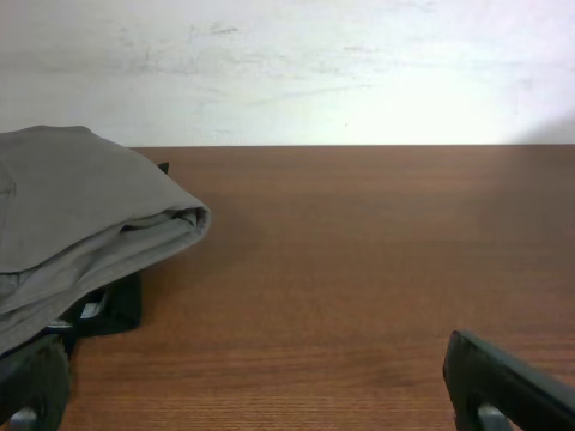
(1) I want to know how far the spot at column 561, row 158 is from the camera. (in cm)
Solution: about 61.6 centimeters
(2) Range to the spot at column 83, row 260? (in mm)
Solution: about 274 millimeters
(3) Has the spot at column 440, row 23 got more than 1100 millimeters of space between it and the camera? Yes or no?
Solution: no
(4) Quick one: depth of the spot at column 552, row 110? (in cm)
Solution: about 63.4 centimeters
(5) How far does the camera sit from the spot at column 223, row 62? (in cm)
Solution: about 56.1 centimeters
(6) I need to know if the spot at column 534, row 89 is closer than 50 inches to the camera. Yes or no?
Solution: yes
